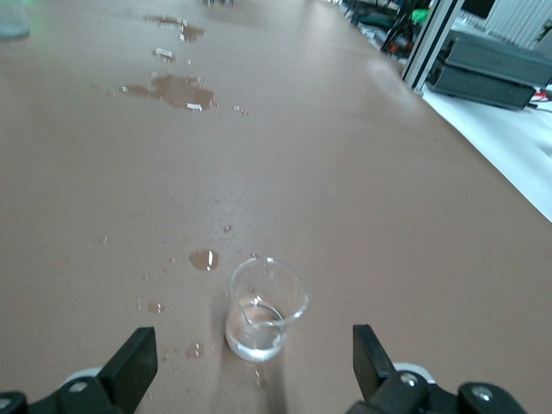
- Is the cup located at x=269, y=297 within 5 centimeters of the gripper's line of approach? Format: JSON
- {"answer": true}
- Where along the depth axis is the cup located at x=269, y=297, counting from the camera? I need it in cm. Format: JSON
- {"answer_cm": 27.6}
